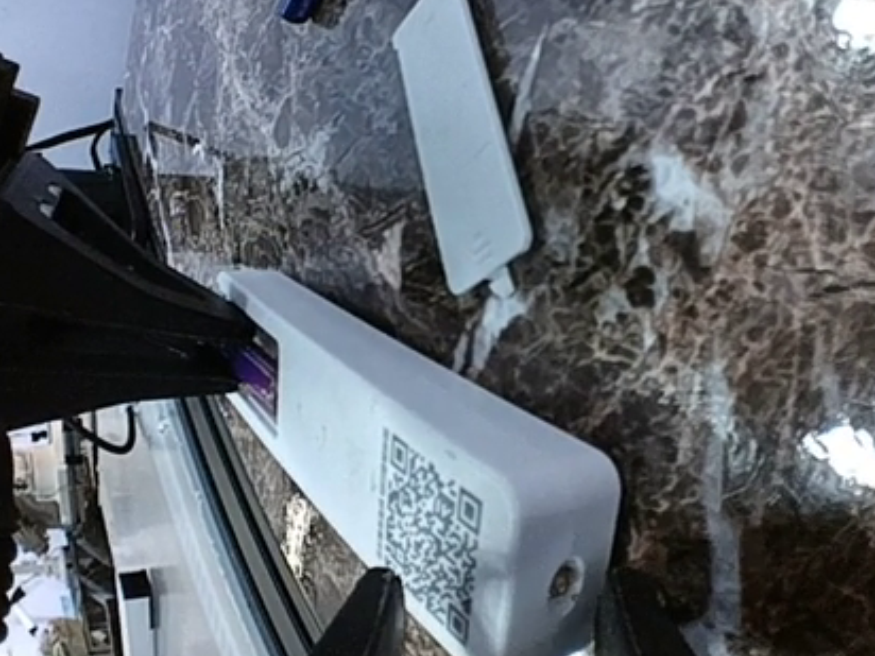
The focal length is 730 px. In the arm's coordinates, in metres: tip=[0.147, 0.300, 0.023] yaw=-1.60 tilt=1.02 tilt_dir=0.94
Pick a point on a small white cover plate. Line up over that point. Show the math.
Small white cover plate: at (461, 156)
Going straight down, the gripper lands at: (502, 600)
Offset right in the image ≈ -0.029 m
Offset up in the image ≈ 0.067 m
Image right, in the arm's axes = (cos(yaw), sin(yaw)) = (cos(-1.60), sin(-1.60)) = (-0.029, -1.000)
Image up, in the arm's axes = (-sin(yaw), cos(yaw)) = (1.000, -0.029)
Move = offset right × image right + offset up × image up = -0.029 × (-0.029, -1.000) + 0.067 × (1.000, -0.029) = (0.068, 0.027) m
New position = tip + move = (0.147, 0.300) + (0.068, 0.027) = (0.215, 0.327) m
Length of the move = √(0.068² + 0.027²) = 0.073 m
Lined up before moving (within 0.02 m)? 0.073 ≥ 0.02, so no
